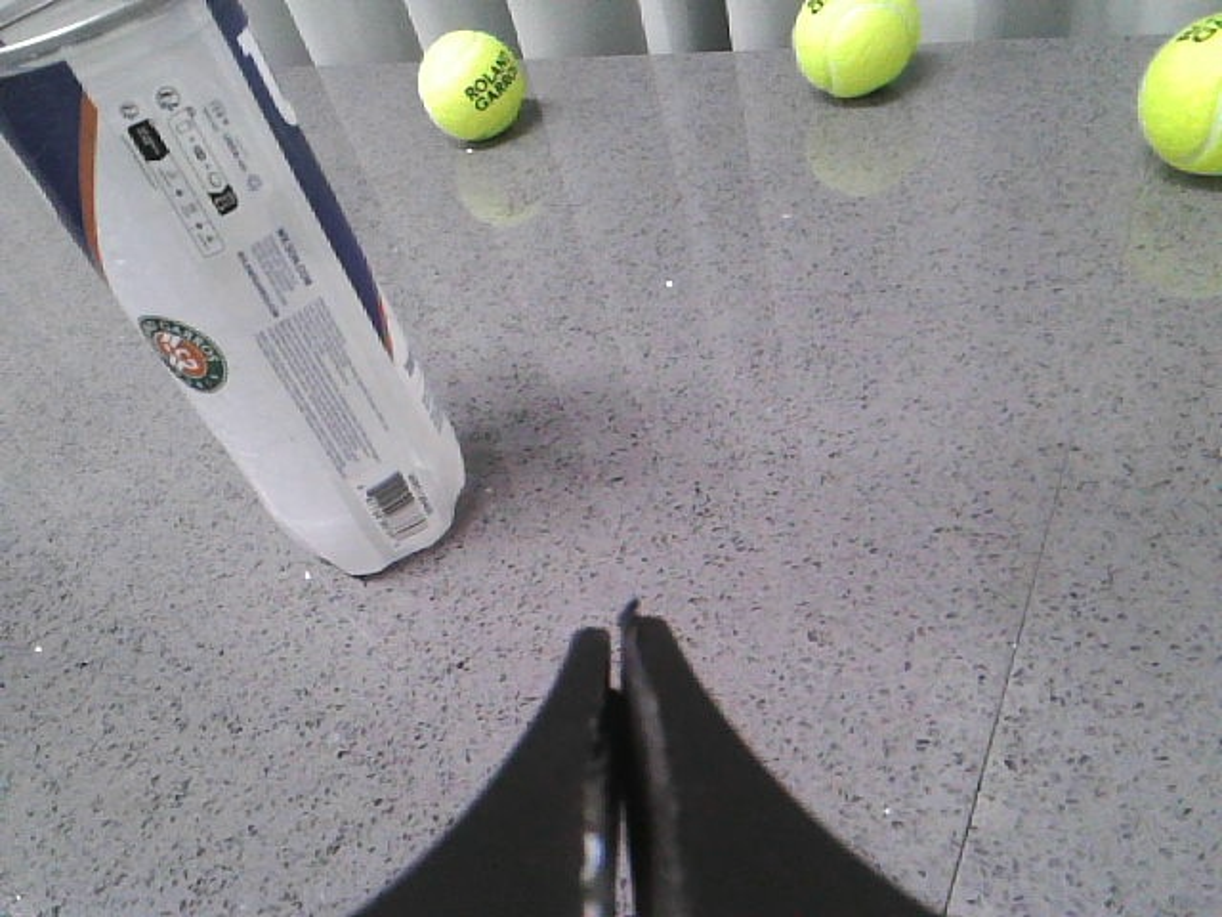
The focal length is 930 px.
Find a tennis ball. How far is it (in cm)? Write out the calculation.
Pixel: (472, 81)
Opposite edges: (419, 85), (524, 85)
Span in the image = 524 - 419 = 105 px
Physical span ≈ 6.6 cm
Distance = focal length * physical span / span in the image = 930 * 6.6 / 105 = 58.5 cm
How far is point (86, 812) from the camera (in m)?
0.30
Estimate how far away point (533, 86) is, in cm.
67.1
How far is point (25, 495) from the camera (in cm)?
45.3
